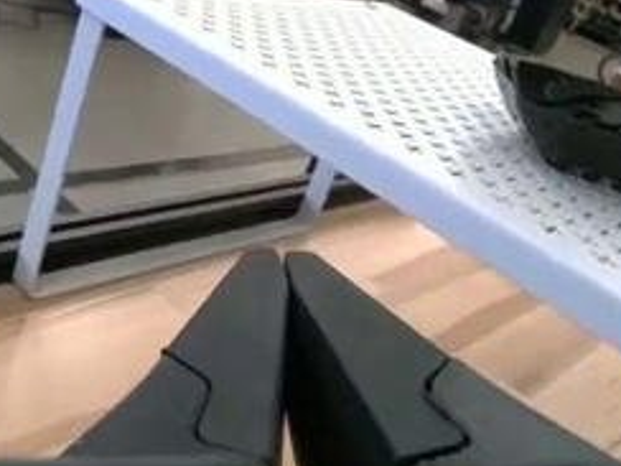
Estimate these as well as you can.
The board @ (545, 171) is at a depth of 30.0 centimeters.
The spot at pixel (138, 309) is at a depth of 42.8 centimeters.
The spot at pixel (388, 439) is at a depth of 6.6 centimeters.
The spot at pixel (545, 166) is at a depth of 30.3 centimeters.
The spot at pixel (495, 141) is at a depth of 31.0 centimeters.
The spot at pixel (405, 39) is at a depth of 41.4 centimeters.
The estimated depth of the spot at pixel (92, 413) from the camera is 35.0 centimeters.
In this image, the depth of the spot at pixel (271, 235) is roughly 54.7 centimeters.
